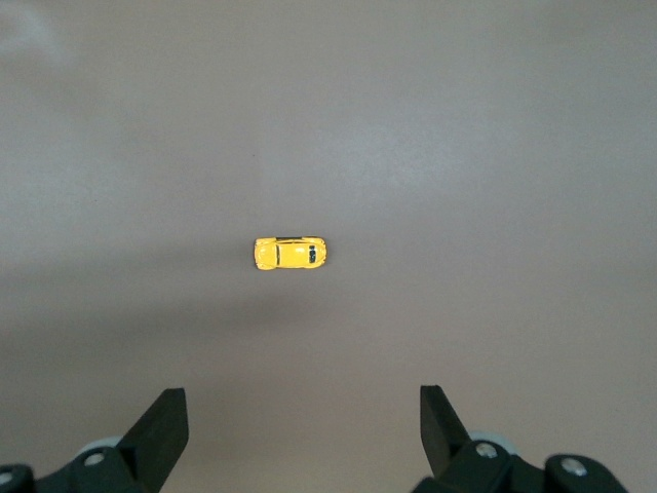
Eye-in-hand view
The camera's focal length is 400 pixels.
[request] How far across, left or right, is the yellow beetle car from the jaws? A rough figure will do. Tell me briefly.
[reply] 23 millimetres left, roughly.
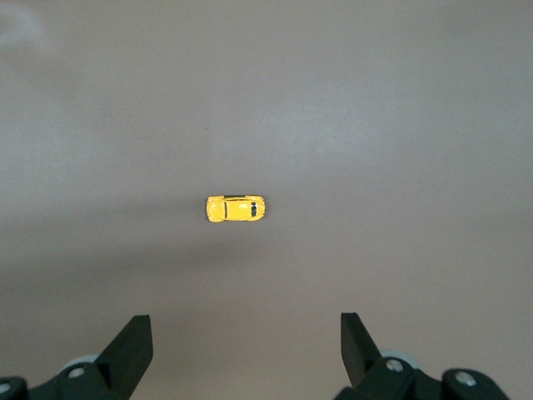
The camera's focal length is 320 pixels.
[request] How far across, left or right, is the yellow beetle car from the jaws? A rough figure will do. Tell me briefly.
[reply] 28 millimetres left, roughly.
